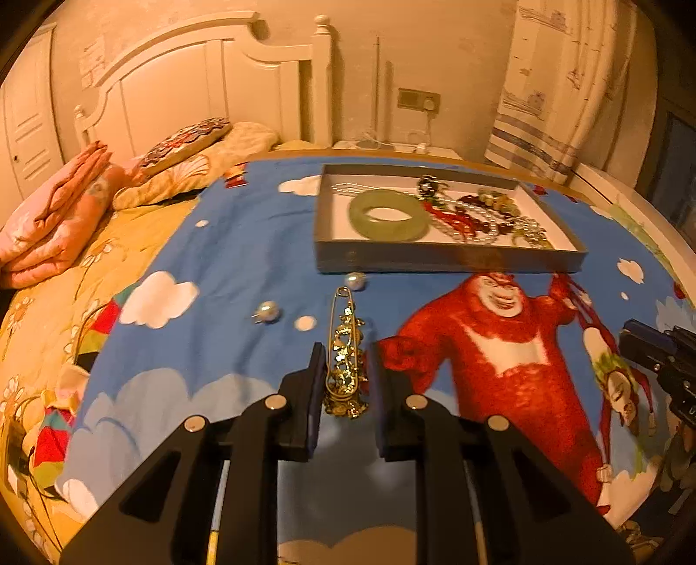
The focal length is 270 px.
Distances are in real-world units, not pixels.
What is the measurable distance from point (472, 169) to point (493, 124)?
0.844m

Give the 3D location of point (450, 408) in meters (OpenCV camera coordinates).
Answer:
(0.061, 0.072, 0.138)

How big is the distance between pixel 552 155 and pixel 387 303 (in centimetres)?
80.5

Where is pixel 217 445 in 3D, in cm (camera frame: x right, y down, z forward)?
(-3.6, 4.4, 5.9)

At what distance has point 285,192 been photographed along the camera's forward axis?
0.318m

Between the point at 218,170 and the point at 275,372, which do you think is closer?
the point at 275,372

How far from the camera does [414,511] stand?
9.7cm

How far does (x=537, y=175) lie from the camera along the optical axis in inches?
26.31

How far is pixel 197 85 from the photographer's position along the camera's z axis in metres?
0.777

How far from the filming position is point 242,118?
91.4 centimetres

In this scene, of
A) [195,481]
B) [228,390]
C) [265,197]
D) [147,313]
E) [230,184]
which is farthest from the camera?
[230,184]

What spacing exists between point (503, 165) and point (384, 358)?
2.878 ft

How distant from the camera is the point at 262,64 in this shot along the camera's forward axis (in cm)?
74.4

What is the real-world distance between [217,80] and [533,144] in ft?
4.030

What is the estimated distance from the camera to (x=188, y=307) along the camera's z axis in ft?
0.613

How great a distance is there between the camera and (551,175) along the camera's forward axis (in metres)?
0.537

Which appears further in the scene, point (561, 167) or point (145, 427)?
point (561, 167)

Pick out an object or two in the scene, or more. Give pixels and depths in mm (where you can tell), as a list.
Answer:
- curtain (561, 96)
- gold brooch pin (346, 357): 123 mm
- blue cartoon blanket (244, 244): 243 mm
- pillow (187, 141): 667 mm
- grey jewelry tray (448, 259): 207 mm
- white headboard (209, 87): 792 mm
